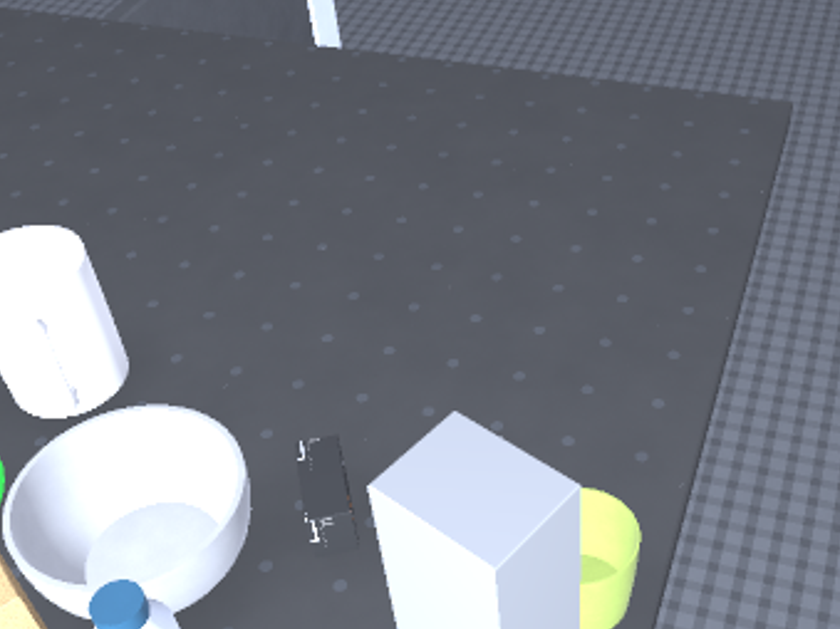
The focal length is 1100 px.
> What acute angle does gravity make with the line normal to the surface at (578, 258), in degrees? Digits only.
0
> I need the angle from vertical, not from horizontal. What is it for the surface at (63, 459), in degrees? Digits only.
5
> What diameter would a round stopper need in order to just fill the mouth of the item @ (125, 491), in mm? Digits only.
143
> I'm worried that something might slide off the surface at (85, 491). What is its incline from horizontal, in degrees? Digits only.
65
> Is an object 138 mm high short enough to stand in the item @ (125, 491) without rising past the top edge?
no
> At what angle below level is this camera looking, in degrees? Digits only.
41
